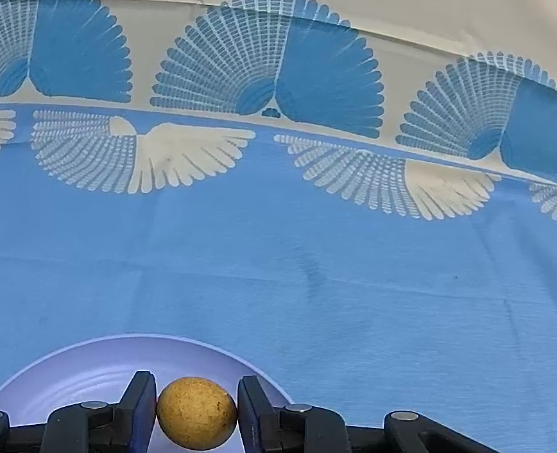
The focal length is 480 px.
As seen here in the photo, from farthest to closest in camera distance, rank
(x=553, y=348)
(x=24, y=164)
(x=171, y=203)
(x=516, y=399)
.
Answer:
(x=24, y=164), (x=171, y=203), (x=553, y=348), (x=516, y=399)

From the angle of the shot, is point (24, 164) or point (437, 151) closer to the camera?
point (24, 164)

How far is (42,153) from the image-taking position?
0.518 meters

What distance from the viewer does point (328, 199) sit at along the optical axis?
1.611 ft

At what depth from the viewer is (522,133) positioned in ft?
1.931

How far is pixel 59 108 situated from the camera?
554 millimetres

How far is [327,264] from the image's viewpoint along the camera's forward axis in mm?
409

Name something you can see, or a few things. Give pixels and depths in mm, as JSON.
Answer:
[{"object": "round yellow fruit", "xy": [197, 412], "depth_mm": 123}, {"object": "plate", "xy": [74, 363], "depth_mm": 272}]

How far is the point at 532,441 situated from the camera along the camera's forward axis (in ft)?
0.908

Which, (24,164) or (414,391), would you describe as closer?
(414,391)

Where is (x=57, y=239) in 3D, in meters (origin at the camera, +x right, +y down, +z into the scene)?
(-0.197, 0.009, 0.399)

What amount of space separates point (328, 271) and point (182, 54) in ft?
1.046

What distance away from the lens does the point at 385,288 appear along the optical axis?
39.2 centimetres

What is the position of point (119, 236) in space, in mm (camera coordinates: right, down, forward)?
(-141, 8, 412)

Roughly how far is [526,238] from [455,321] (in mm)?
182

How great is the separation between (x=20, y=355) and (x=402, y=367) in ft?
0.895

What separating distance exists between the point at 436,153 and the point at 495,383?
13.74 inches

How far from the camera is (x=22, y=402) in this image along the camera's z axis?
24.6cm
